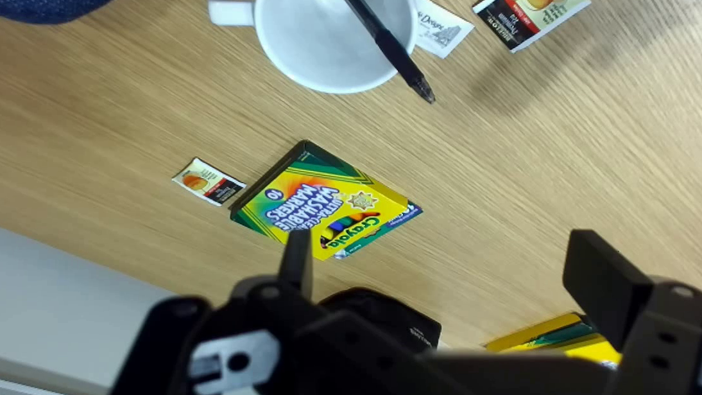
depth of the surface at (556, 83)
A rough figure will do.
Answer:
approx. 41 centimeters
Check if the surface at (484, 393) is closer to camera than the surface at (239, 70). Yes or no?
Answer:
yes
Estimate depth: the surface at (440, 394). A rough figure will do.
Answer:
approx. 7 centimeters
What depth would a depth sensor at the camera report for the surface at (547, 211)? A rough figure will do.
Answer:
approx. 54 centimeters
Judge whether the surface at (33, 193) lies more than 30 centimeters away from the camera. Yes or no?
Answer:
yes
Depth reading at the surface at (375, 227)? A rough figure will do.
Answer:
approx. 56 centimeters
